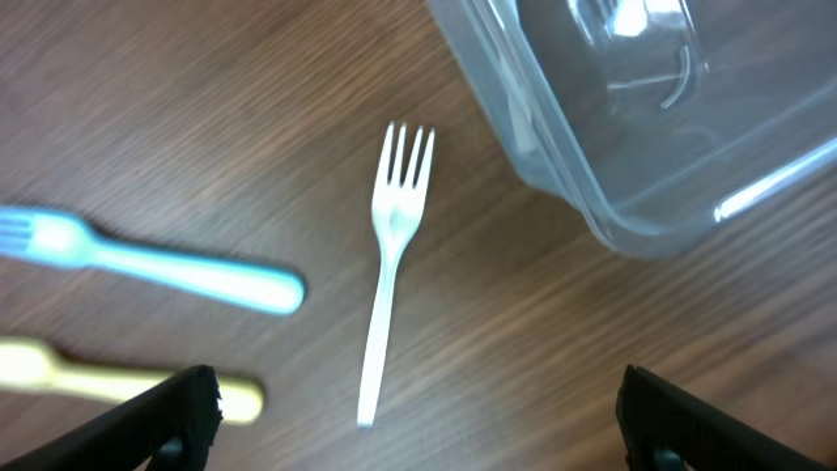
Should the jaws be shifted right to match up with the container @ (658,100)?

Yes.

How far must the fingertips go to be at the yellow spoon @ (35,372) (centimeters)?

23.7 centimeters.

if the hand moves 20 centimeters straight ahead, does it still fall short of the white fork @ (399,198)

No.

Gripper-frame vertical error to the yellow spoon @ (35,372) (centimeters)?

8.7 centimeters down.

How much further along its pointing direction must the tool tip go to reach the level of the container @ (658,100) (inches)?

6.1 inches.

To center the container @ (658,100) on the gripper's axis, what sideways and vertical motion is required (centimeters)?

12.4 centimeters right and 4.0 centimeters up.

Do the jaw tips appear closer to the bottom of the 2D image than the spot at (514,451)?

No.

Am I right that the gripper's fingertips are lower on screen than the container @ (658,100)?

Yes.

